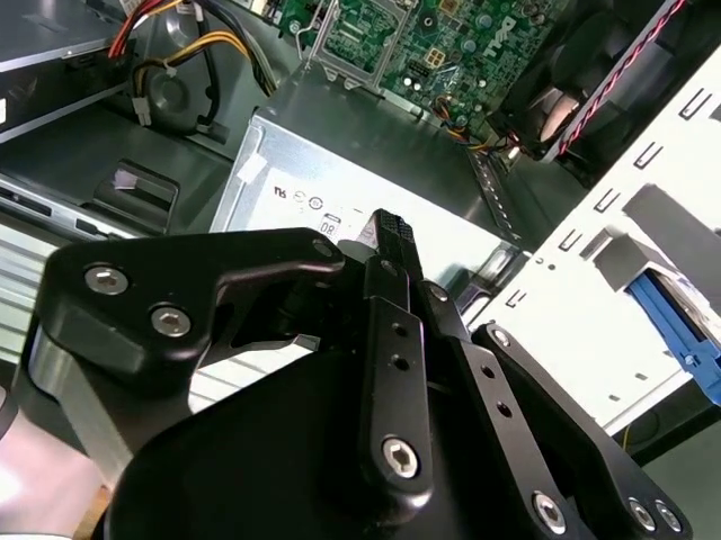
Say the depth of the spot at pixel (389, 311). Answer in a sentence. The depth of the spot at pixel (389, 311) is 9.8 cm.
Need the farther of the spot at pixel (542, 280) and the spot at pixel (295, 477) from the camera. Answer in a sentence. Measured from the camera, the farther of the spot at pixel (542, 280) and the spot at pixel (295, 477) is the spot at pixel (542, 280).
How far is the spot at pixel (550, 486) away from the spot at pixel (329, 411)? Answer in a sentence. The vector from the spot at pixel (550, 486) to the spot at pixel (329, 411) has a length of 3.8 cm.
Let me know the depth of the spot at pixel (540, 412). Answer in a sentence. The distance from the camera to the spot at pixel (540, 412) is 10.2 cm.
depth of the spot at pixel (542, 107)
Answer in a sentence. Looking through the camera, the spot at pixel (542, 107) is about 23.9 cm away.
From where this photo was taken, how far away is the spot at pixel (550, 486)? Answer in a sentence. From the viewpoint of this photo, the spot at pixel (550, 486) is 7.0 cm away.
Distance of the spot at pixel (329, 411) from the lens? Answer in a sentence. The spot at pixel (329, 411) has a depth from the camera of 7.7 cm.
